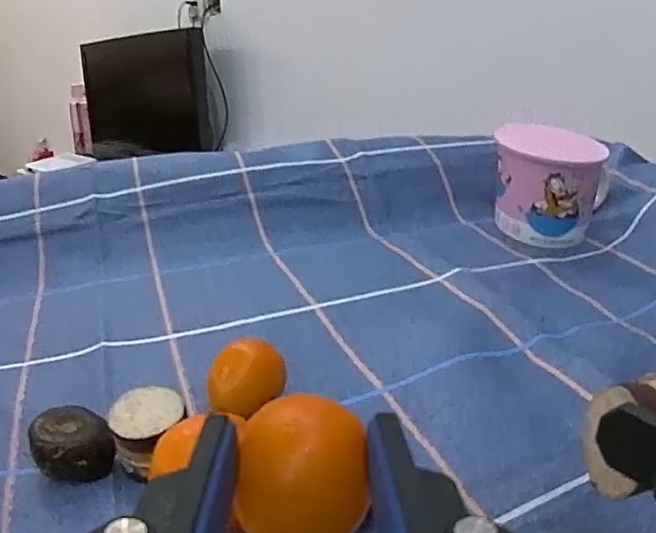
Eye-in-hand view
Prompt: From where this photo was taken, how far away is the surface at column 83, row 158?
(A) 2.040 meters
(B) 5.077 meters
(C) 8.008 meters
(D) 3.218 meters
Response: A

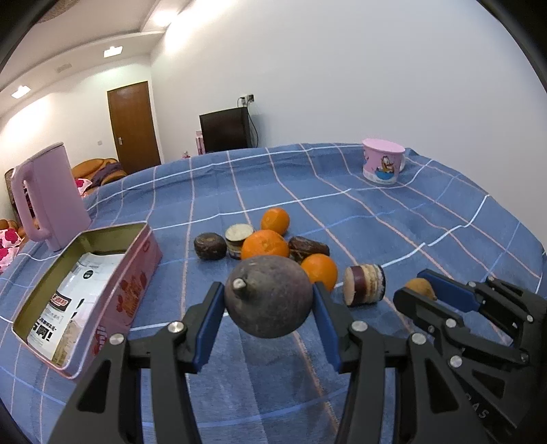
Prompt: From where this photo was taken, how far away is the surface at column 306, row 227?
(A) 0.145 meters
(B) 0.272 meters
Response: B

